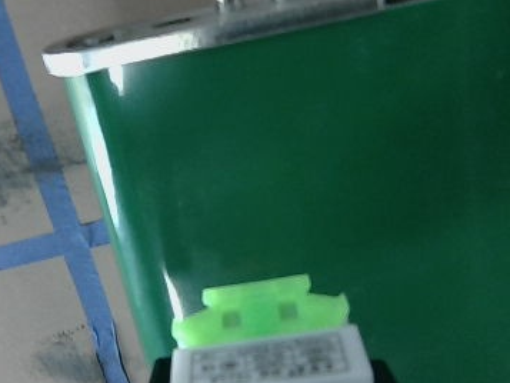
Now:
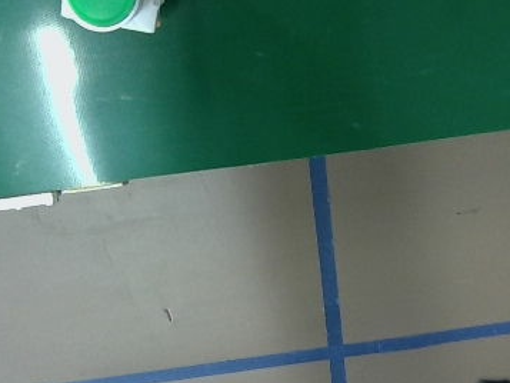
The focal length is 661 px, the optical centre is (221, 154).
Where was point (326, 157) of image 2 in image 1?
out of view
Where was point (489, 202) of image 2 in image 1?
out of view
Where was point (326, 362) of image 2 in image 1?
out of view
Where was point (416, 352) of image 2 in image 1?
out of view
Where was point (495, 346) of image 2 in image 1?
out of view
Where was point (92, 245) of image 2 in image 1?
out of view
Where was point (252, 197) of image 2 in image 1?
out of view
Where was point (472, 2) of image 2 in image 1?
out of view
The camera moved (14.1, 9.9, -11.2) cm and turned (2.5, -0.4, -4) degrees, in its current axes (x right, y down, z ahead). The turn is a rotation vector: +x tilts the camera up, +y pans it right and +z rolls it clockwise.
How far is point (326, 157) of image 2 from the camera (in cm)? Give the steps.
Same point in image 1: out of view, so can't triangulate
Depth ~ 38.6 cm
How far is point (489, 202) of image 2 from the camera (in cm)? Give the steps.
Same point in image 1: out of view, so can't triangulate
Depth ~ 39.7 cm
